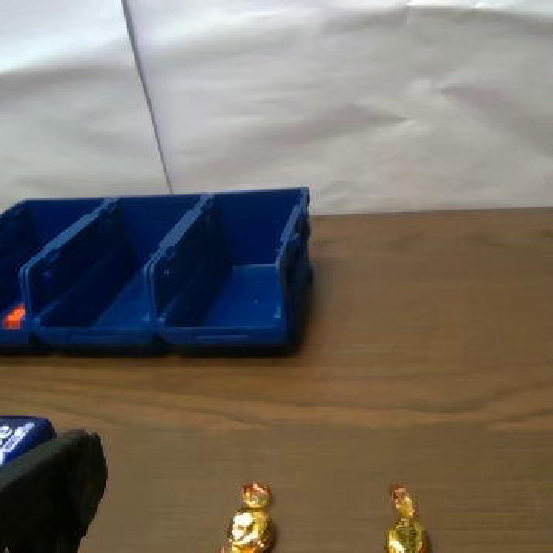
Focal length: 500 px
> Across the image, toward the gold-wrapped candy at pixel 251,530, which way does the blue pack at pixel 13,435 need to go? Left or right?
right
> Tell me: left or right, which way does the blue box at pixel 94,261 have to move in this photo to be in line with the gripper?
right
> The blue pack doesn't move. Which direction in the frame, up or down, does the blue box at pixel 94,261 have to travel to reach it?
down
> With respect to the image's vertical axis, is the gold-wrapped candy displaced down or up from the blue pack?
down
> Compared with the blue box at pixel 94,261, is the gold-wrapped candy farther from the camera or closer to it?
closer
